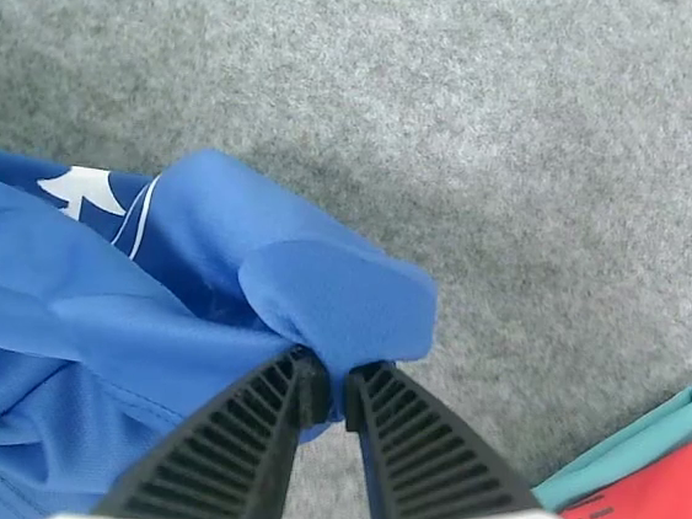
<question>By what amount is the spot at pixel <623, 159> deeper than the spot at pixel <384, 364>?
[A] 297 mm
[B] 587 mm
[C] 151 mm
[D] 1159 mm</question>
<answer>[C]</answer>
